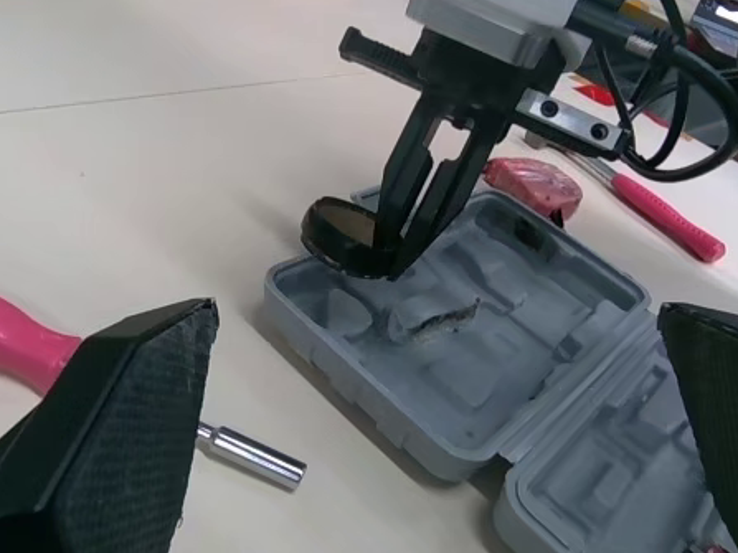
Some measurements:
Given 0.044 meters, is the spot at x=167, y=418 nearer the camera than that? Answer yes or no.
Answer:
No.
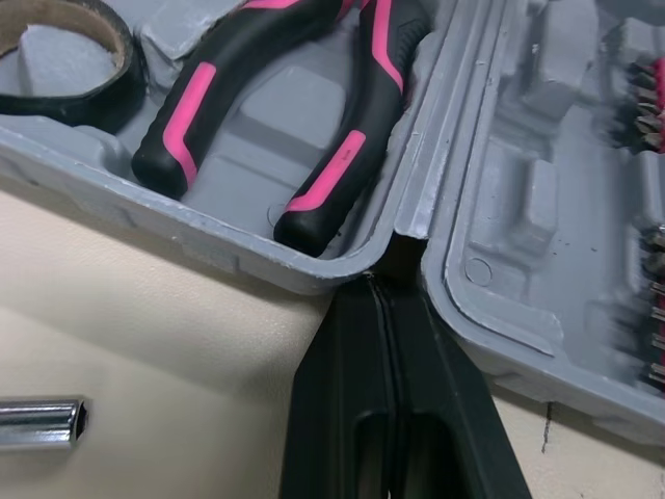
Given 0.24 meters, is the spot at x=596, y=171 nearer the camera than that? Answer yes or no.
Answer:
Yes.
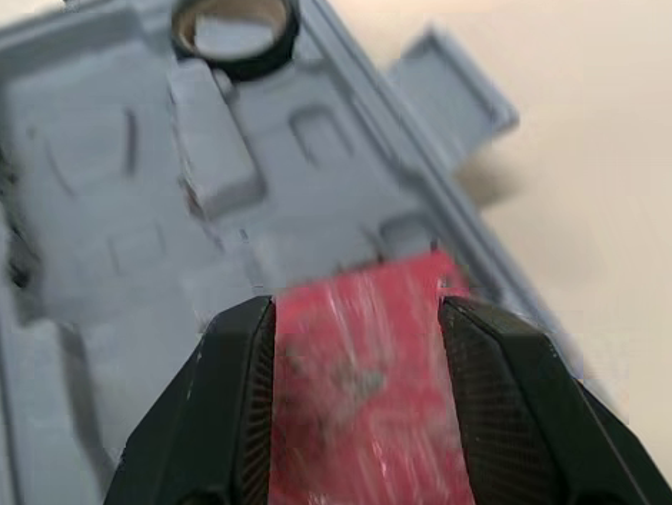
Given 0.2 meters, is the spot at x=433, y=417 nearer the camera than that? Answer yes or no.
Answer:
Yes.
